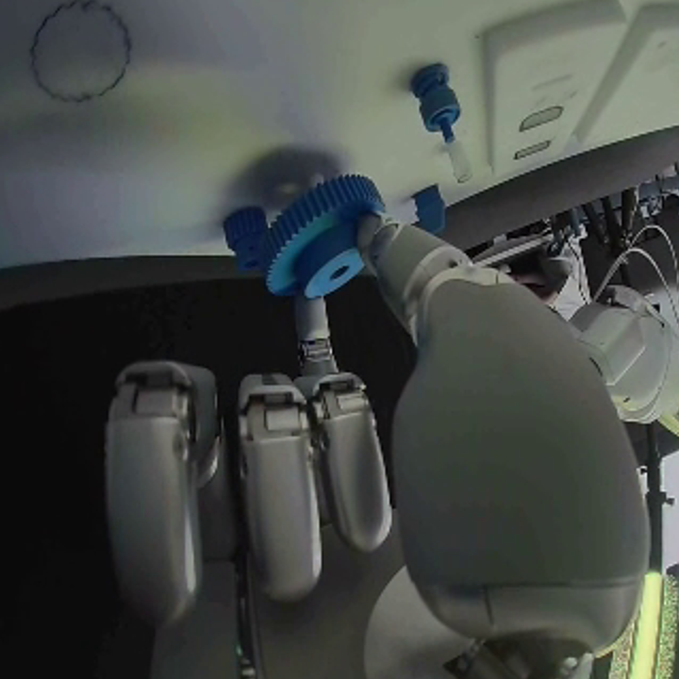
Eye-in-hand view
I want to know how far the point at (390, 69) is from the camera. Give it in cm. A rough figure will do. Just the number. 8
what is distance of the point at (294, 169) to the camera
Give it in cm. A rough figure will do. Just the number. 12
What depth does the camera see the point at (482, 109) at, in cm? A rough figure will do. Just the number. 10
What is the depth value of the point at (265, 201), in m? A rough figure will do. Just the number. 0.14
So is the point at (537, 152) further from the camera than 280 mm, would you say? nope
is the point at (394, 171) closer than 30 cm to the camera yep
